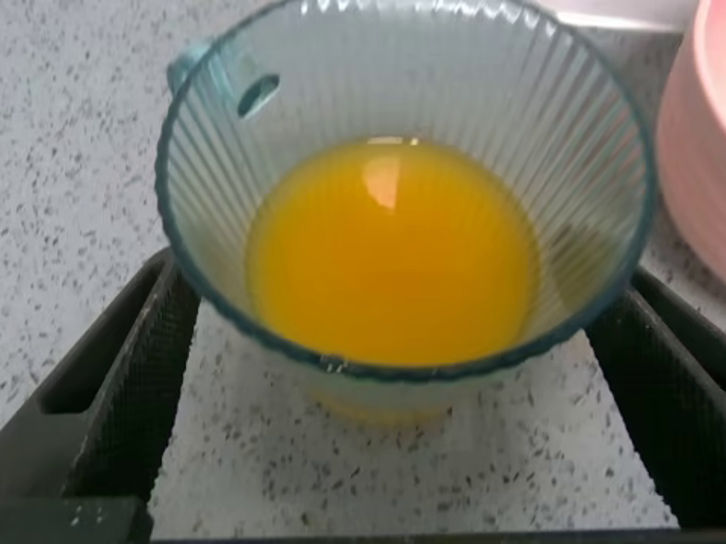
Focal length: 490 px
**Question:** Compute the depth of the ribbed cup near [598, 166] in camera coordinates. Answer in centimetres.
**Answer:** 9.6 cm.

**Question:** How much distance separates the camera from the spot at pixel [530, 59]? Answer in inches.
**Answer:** 4.1 in.

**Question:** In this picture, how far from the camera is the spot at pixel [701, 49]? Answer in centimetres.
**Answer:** 13.8 cm.

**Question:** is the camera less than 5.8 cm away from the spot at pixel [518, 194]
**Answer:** No.

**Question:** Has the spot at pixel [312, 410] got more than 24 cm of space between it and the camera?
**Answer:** No.

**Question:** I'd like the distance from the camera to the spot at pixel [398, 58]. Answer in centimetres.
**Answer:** 11.7 cm.

